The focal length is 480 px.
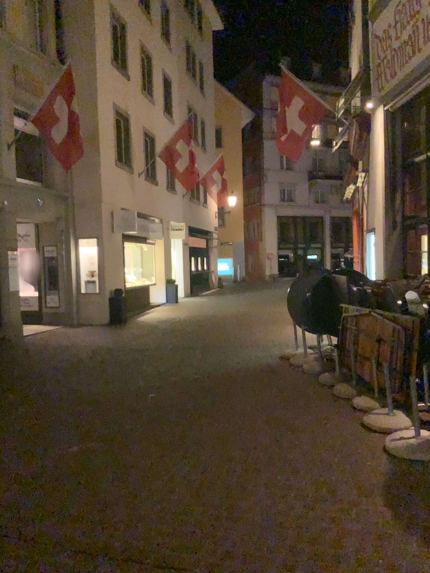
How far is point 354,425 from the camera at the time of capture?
4.09m

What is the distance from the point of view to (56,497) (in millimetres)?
3324

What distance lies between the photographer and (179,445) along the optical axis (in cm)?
401

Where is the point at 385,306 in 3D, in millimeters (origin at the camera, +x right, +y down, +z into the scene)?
(1694, 262, 4734)

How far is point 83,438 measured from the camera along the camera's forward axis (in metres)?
4.37

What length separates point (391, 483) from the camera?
3.04m

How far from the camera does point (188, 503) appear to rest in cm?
304

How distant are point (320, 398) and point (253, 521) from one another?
230 centimetres

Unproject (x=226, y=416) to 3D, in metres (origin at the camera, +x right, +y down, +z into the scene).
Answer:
(0.12, 1.32, 4.64)

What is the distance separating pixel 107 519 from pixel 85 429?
1.73 metres

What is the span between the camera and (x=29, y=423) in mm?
4934

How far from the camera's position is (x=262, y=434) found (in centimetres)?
409

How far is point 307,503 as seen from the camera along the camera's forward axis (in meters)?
2.90

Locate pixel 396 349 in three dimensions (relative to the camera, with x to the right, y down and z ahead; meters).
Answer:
(1.68, 0.64, 4.41)

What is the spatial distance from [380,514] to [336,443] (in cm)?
105
